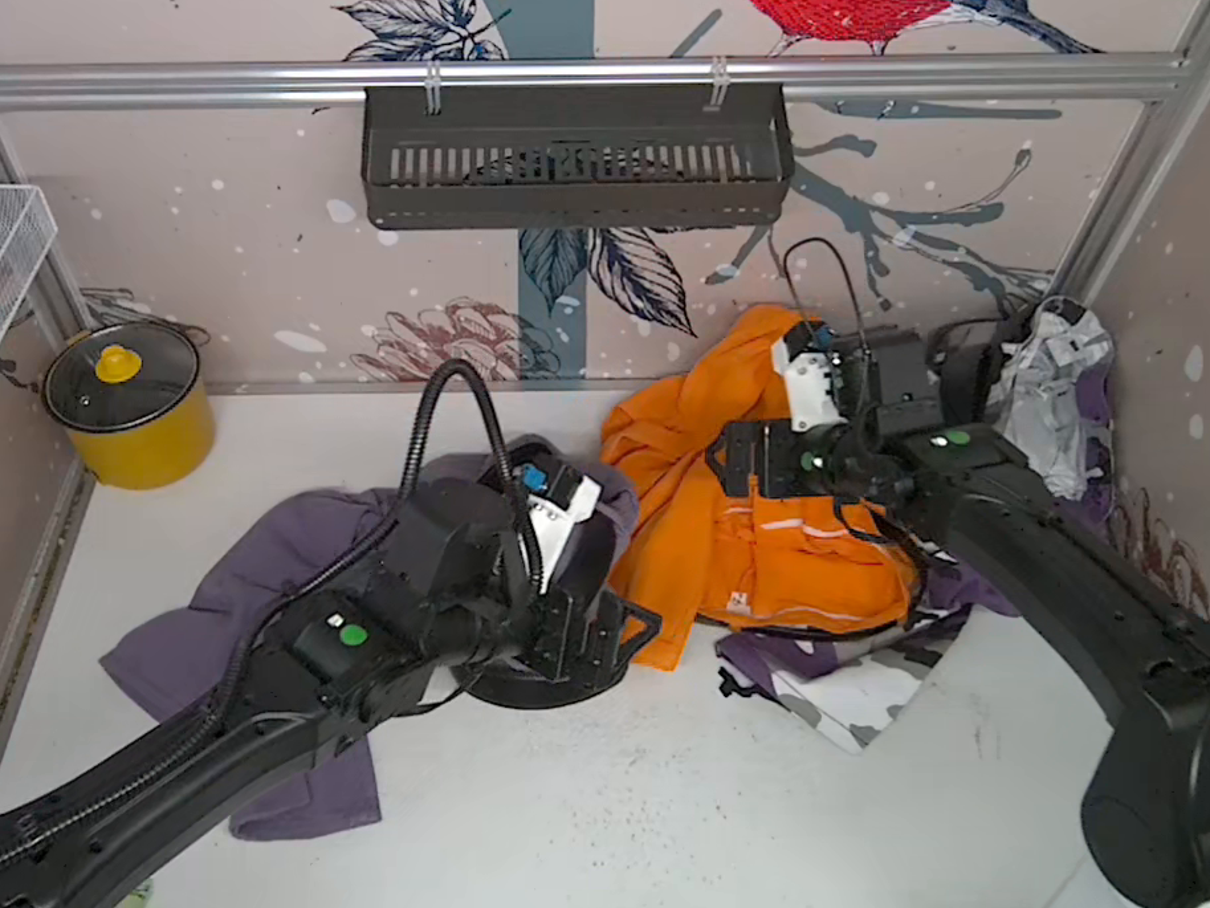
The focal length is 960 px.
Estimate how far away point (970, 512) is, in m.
0.60
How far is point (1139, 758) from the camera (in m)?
0.47
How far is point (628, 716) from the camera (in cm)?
94.4
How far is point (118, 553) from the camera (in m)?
1.10
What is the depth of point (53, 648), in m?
1.00
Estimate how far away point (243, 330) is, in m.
1.22
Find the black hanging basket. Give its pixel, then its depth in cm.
(443, 158), 108.2 cm
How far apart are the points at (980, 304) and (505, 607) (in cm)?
85.4
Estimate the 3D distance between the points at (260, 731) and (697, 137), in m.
0.73
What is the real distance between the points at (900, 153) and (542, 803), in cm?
77.1
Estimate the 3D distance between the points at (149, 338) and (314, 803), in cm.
57.6
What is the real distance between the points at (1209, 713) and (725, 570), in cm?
59.4
